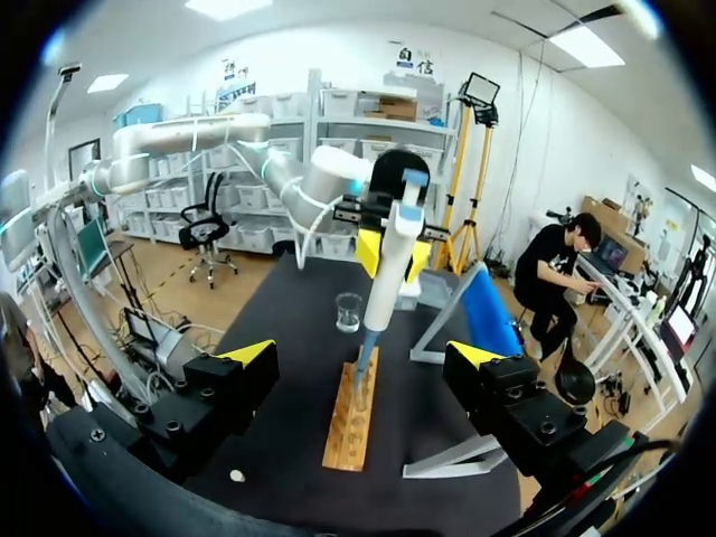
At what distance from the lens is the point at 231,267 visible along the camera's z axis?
2.103 meters

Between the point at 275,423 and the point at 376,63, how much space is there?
2.638 metres

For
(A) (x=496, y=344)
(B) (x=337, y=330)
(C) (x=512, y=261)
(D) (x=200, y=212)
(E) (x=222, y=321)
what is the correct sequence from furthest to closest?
(C) (x=512, y=261) > (D) (x=200, y=212) > (E) (x=222, y=321) > (B) (x=337, y=330) > (A) (x=496, y=344)

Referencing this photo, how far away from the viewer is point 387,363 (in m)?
0.508

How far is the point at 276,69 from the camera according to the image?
1.771 meters

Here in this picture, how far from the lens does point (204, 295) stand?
1.705 metres

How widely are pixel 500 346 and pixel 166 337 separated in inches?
56.35

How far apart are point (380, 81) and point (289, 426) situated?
253.4 cm

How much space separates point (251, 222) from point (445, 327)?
2.234 m

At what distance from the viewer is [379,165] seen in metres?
0.254

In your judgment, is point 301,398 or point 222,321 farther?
point 222,321

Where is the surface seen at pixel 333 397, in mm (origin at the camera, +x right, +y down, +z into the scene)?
(-58, 278, 421)

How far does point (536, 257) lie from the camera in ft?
3.991

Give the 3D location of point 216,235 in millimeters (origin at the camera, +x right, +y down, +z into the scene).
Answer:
(-1235, -218, 1718)

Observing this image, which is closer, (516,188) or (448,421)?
(448,421)

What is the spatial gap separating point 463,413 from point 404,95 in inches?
79.13

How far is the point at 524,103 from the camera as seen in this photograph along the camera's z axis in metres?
1.648

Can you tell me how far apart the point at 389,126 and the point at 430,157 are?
58.9 centimetres

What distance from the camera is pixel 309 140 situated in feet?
5.579

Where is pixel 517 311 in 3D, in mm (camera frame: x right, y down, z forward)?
(1449, 471, 1832)

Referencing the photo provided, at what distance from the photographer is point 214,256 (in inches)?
87.88

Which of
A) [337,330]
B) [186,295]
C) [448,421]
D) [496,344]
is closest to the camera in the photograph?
[496,344]

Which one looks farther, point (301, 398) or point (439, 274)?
point (439, 274)
